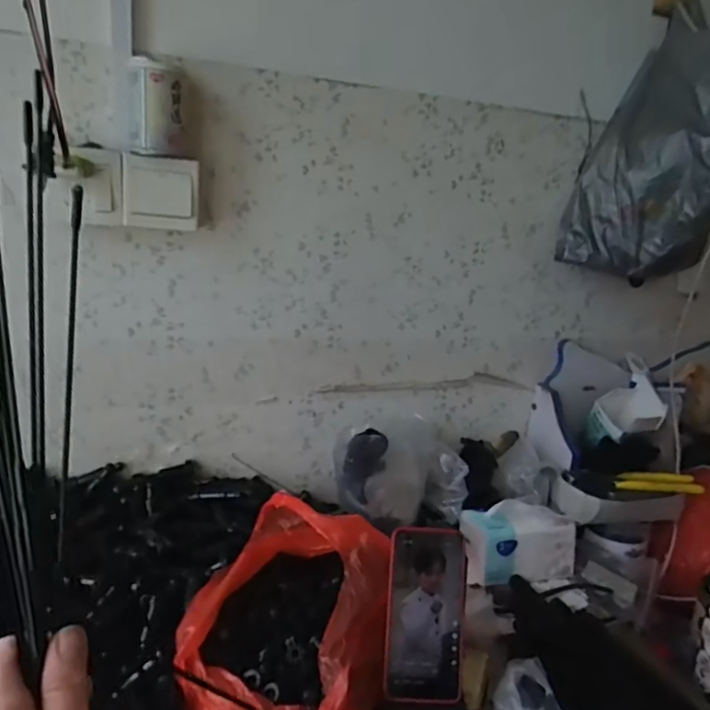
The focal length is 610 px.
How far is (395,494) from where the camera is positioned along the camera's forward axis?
0.859 metres

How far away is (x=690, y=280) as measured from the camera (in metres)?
1.011

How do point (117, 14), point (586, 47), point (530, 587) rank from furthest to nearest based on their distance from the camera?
point (586, 47) → point (530, 587) → point (117, 14)

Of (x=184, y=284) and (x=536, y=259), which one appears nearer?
(x=184, y=284)

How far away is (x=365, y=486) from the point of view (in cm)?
84.7

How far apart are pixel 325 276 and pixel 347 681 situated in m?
0.523

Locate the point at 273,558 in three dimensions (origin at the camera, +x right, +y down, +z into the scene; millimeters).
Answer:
(-95, 241, 726)

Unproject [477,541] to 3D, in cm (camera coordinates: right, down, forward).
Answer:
(17.2, 26.1, 84.1)

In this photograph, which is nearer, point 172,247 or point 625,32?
point 172,247

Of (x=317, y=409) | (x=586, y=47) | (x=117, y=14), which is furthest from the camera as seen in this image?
(x=586, y=47)

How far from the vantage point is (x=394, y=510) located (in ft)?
2.856

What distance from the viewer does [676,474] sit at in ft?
2.976

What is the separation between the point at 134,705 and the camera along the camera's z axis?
0.568m

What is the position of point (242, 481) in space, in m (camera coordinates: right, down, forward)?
(-0.165, 0.186, 0.908)

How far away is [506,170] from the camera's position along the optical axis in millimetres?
912

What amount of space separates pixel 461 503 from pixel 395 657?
315 mm

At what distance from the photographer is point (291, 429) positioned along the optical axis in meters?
0.936

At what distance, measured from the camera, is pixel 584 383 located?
105.1 centimetres

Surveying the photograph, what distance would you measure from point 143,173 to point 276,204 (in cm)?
17.3

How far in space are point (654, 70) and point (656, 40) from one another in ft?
0.297

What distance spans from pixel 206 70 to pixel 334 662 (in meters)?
0.687

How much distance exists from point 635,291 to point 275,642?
80.1 centimetres

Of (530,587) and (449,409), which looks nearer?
(530,587)
